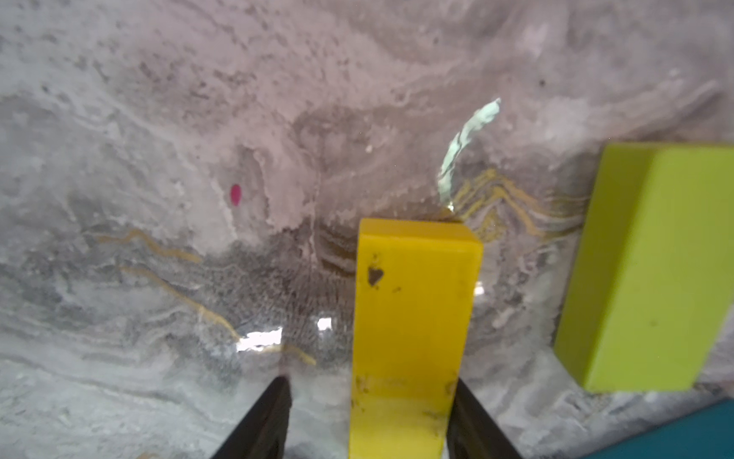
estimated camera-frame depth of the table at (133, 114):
0.07 meters
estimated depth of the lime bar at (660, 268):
0.07 meters
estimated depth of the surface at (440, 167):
0.07 meters
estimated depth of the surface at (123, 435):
0.10 meters
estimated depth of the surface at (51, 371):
0.09 meters
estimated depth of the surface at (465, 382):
0.10 meters
